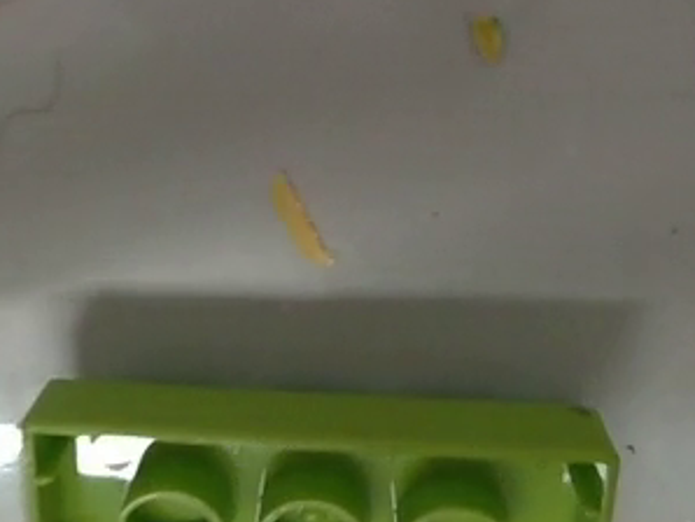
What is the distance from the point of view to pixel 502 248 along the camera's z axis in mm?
105

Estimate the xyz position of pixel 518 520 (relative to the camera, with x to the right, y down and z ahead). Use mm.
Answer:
(20, 30, 112)

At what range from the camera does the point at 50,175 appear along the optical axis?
0.335ft

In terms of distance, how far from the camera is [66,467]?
10.8 centimetres

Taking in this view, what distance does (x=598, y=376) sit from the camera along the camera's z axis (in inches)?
4.37

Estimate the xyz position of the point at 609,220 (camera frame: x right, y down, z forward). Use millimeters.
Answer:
(29, -5, 103)

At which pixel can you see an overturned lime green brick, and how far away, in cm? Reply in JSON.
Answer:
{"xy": [318, 422], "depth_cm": 10.4}

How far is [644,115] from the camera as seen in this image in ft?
0.324

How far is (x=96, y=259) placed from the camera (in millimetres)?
106

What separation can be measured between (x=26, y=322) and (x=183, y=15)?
0.042 metres

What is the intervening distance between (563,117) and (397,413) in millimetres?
38

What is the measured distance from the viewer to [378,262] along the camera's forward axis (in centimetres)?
10.6

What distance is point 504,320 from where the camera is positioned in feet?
0.356

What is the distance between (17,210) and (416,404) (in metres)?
0.051
